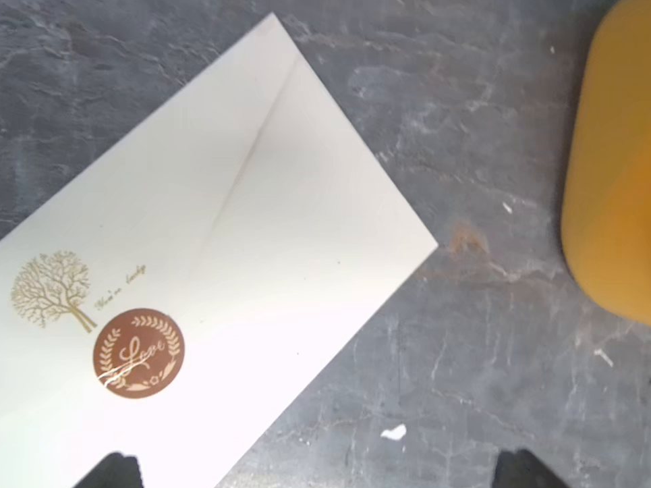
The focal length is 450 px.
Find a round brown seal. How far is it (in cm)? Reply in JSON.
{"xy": [142, 340], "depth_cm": 16.1}
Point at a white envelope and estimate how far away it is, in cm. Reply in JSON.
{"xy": [245, 197], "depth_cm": 17.0}
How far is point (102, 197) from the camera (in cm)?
15.6
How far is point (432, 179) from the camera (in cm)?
19.3
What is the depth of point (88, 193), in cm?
15.4
